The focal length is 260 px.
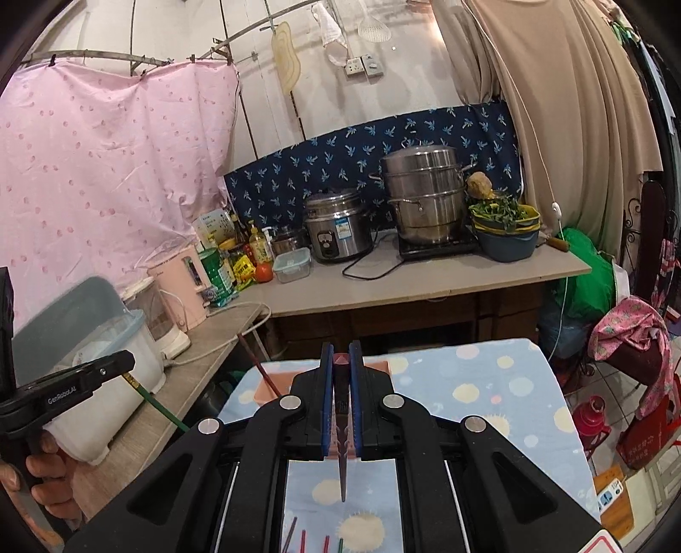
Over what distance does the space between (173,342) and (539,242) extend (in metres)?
1.260

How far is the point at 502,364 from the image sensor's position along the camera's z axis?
42.1 cm

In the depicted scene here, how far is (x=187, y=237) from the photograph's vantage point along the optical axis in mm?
1015

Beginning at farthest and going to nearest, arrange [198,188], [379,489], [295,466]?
[198,188] → [295,466] → [379,489]

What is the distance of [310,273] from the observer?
3.318 feet

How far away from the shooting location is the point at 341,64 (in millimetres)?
796

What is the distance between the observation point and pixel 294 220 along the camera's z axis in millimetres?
1310

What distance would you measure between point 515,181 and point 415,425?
1.178 meters

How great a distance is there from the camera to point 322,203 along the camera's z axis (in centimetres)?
94.4

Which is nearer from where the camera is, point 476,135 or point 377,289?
point 377,289

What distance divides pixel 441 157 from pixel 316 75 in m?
0.834

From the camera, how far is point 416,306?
0.807 metres

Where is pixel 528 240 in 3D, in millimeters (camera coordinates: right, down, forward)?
(560, -136, 642)

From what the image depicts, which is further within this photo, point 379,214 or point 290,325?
point 379,214

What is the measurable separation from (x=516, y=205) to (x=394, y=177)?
398 millimetres

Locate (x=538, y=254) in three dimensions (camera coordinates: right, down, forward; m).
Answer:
(0.655, -0.104, 0.698)

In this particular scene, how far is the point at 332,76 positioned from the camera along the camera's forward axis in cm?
99.7

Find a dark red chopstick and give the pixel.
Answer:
(341, 426)
